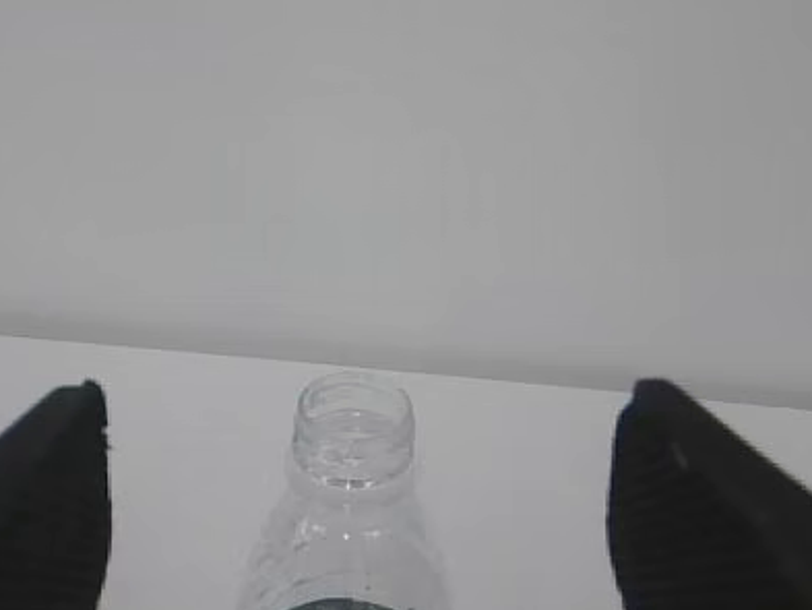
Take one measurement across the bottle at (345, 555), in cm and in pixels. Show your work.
True size: about 4.8 cm
Opposite edges: (253, 555), (439, 555)
Size in the image = 439 - 253 = 186 px
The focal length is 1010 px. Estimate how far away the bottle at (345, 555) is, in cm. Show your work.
Depth = focal length * true size / size in the image = 1010 * 4.8 / 186 = 26.1 cm
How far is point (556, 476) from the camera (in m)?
0.479
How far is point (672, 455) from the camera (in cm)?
9.9
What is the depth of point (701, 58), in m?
0.474
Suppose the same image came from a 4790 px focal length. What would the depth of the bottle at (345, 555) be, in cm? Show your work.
Depth = focal length * true size / size in the image = 4790 * 4.8 / 186 = 123.6 cm
